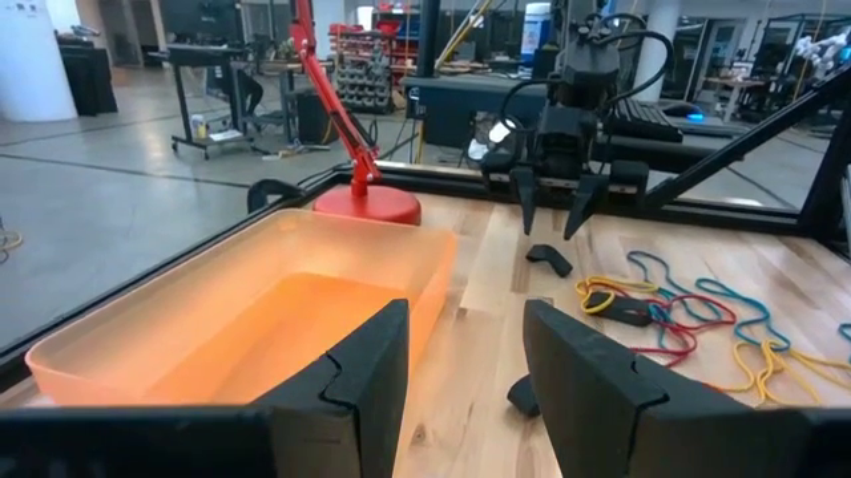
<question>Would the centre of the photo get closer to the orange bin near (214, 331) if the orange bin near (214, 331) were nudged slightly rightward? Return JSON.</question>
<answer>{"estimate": "yes"}</answer>
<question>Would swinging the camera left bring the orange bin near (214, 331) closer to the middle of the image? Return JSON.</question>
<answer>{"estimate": "yes"}</answer>
